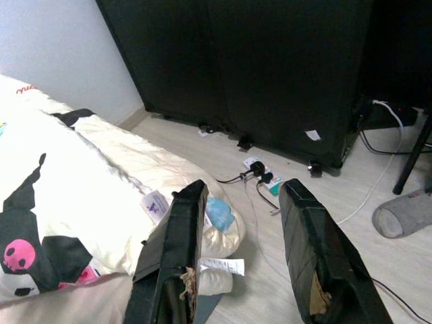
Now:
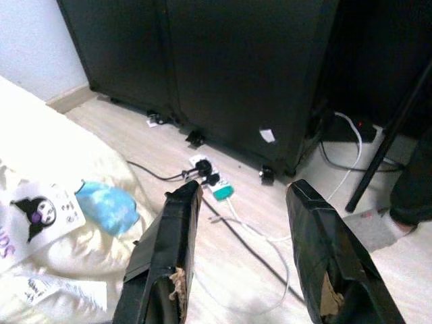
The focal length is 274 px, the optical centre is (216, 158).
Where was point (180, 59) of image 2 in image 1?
[228, 78]
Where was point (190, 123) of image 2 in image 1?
[239, 130]
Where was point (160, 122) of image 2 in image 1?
[211, 131]
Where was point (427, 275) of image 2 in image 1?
out of view
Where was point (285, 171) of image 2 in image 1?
[333, 164]
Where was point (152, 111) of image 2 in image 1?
[203, 123]
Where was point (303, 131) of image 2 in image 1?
[346, 126]
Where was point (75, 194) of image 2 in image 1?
hidden
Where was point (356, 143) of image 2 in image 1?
[398, 128]
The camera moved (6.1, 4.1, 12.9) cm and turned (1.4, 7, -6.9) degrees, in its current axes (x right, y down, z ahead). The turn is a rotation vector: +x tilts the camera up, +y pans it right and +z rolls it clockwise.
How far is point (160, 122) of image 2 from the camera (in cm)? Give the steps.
Same point in image 1: (211, 131)
Lens distortion: small
Without the rotation = (211, 131) rotated by (-1.4, -7, 6.9) degrees = (180, 135)
Shift in x = 180 − 160 = 20 px
Pixels from centre = 180 − 216 = -36 px
Depth = (focal length × move right − pixels from centre × move ahead) ÷ shift = (274 × 6.1 − (-36) × 12.9) ÷ 20 = (1671.4 − (-464.4)) ÷ 20 = 2135.8 ÷ 20 = 106.8 cm
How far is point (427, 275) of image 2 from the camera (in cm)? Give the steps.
Same point in image 1: out of view, so can't triangulate
Depth by eye ≈ 68.0 cm
